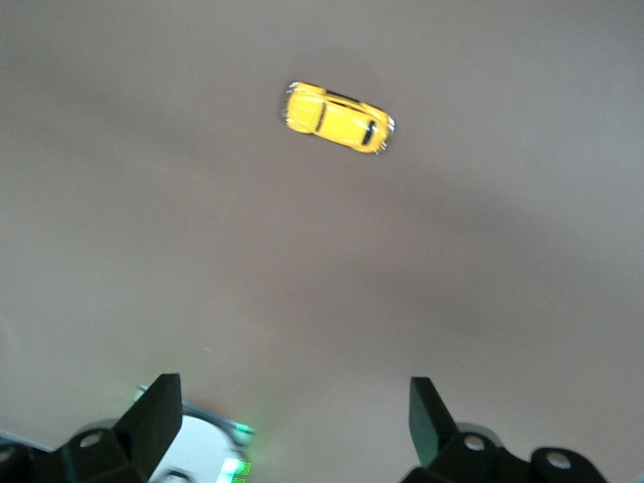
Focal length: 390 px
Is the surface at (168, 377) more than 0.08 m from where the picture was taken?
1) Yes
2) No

1

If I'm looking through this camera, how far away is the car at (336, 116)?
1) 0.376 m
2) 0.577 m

1

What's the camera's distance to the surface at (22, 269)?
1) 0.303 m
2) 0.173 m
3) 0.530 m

3

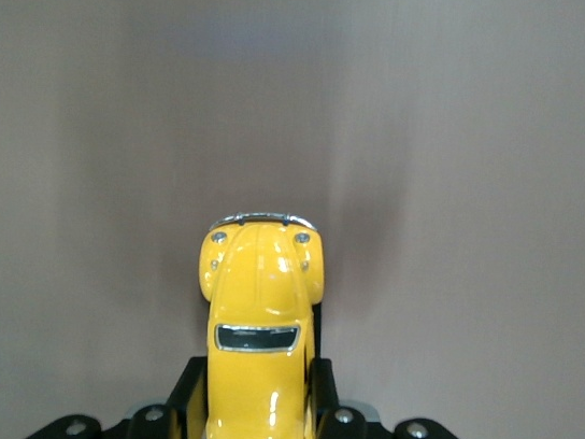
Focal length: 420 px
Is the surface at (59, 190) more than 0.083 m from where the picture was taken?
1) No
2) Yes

2

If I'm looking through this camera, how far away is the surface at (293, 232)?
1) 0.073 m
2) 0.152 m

2

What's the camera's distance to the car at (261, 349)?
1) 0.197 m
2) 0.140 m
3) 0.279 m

2

